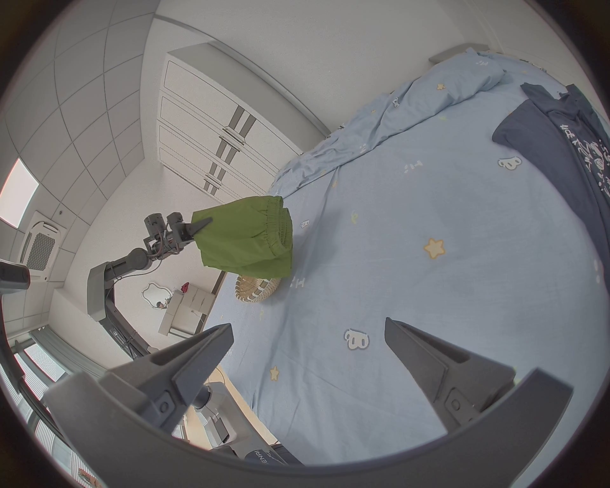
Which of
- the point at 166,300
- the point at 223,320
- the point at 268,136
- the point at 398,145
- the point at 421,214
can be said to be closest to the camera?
the point at 421,214

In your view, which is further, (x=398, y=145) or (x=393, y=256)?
(x=398, y=145)

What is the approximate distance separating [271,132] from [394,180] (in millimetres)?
1172

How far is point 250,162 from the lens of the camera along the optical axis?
1.47 m

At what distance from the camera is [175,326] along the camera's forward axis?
2.43 meters

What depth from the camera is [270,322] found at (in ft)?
1.48

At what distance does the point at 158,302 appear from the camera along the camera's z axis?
2.43m

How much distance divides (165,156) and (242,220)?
2.34 meters

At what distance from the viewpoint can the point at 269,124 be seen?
1090mm

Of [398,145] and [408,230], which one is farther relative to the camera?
[398,145]

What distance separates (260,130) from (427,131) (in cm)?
122.4

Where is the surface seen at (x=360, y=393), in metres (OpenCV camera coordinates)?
(0.084, 0.224, 0.191)

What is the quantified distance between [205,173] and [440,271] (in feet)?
7.64

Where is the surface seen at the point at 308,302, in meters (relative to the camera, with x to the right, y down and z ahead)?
(0.010, 0.138, 0.386)

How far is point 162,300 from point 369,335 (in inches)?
147.47

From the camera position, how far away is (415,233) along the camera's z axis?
26.8 cm

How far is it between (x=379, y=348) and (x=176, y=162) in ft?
8.57

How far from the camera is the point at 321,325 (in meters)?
0.32

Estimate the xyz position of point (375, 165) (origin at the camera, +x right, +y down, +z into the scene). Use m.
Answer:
(0.225, -0.253, 0.471)

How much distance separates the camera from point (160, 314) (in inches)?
93.34

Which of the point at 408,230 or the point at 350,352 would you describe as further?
the point at 408,230

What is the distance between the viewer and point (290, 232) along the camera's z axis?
17.41 inches

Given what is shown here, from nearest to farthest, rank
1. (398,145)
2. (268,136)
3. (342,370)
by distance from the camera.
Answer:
1. (342,370)
2. (398,145)
3. (268,136)
